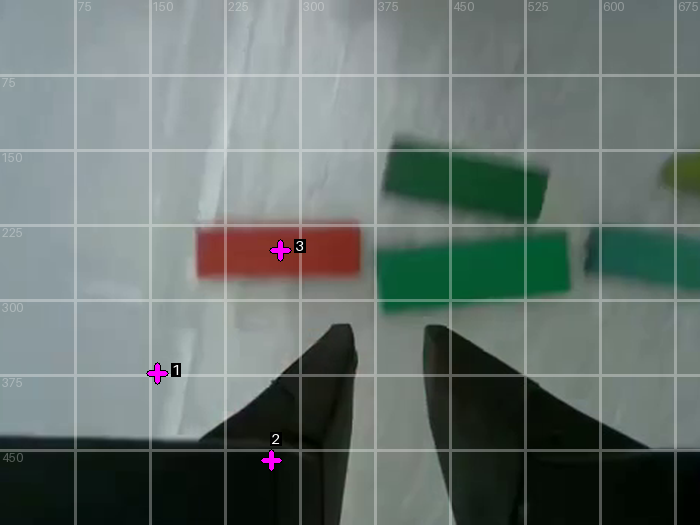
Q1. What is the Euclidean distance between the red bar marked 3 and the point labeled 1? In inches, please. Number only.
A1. 3.6

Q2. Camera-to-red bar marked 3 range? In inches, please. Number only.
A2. 8.8

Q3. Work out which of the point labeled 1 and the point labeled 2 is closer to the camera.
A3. point labeled 2

